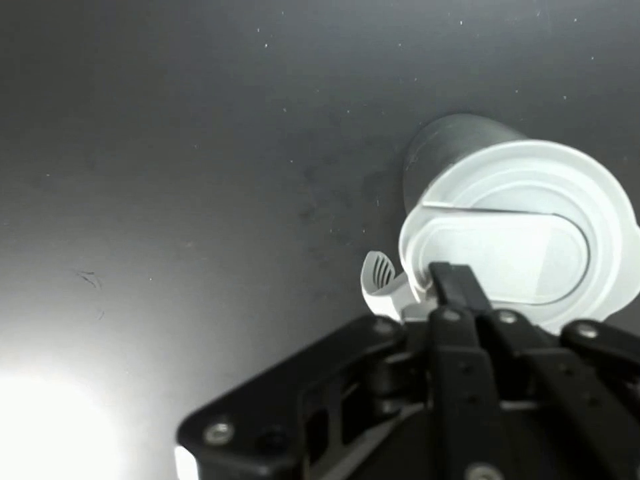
Where in the image do you see the flask lid, and how far from the camera (in centimetres)?
(515, 249), 17.4 centimetres

